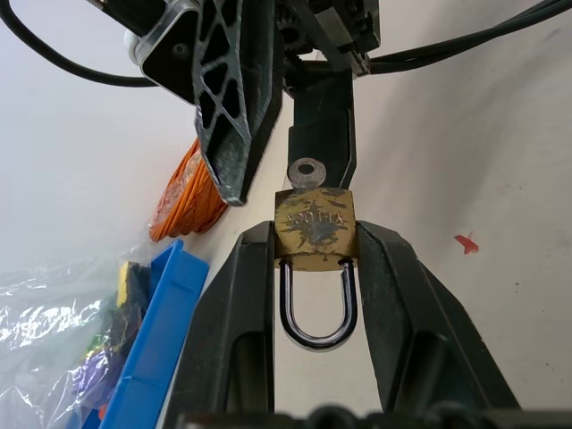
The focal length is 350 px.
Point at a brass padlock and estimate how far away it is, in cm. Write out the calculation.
Pixel: (315, 219)
Opposite edges: (313, 189), (316, 271)
Size in pixels = √((316 - 313)² + (271 - 189)²) = 82 px
Real size ≈ 2.3 cm
Distance from the camera = focal length × real size / size in pixels = 350 × 2.3 / 82 = 9.8 cm
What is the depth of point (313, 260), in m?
0.096
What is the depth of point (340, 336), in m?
0.086
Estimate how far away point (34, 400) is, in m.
0.421
